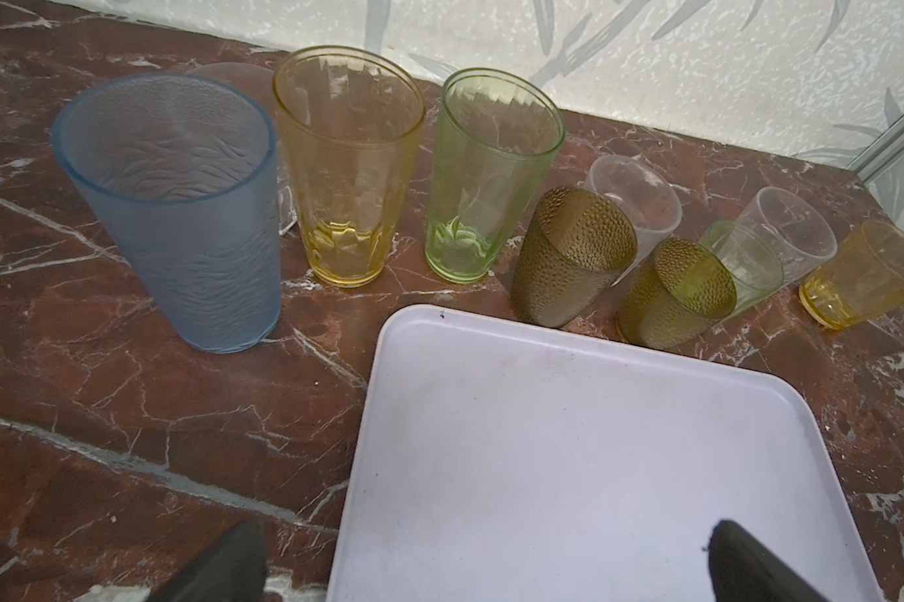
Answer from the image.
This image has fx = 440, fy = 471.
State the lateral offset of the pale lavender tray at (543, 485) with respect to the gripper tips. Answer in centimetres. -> 3.7 centimetres right
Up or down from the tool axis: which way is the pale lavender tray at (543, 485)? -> down
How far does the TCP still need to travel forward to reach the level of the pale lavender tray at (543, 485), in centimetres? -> 15.2 centimetres
